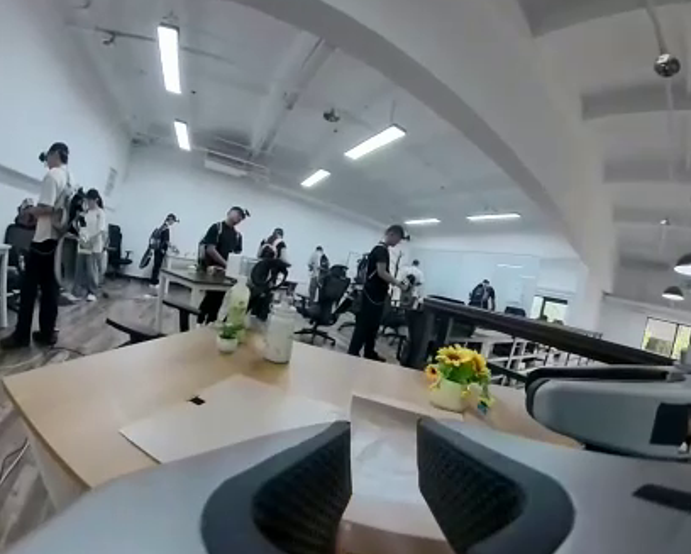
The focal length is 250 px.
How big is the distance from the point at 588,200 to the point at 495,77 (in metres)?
2.63

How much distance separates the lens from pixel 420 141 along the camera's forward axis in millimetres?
3900

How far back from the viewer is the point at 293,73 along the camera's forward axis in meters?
2.87

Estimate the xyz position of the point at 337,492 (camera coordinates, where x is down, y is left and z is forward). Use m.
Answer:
(0.080, 0.005, 0.078)

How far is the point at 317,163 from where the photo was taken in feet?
18.23

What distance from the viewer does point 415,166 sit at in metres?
4.73

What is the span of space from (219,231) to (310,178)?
9.277ft

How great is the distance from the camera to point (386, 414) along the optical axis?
0.47 metres

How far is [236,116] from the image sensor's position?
4.04 metres

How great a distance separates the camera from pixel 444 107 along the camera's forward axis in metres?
1.38

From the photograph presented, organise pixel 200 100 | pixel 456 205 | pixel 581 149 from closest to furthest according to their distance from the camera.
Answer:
pixel 581 149
pixel 200 100
pixel 456 205

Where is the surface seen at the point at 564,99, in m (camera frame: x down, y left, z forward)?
(-2.142, -2.402, 1.985)

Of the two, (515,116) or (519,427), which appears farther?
(515,116)

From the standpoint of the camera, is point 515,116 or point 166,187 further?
point 166,187

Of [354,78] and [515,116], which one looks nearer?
[515,116]

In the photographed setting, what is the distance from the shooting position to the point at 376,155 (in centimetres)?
472.0

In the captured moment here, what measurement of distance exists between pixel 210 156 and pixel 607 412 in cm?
606.8

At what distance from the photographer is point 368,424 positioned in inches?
18.35

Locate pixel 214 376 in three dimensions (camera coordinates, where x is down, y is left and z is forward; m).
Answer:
(0.223, 0.307, 0.543)

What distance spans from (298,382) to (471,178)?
5097 mm

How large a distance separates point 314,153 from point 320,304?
3541 millimetres

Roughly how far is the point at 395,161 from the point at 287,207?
99.61 inches

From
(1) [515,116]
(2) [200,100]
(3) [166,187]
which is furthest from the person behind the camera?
(3) [166,187]
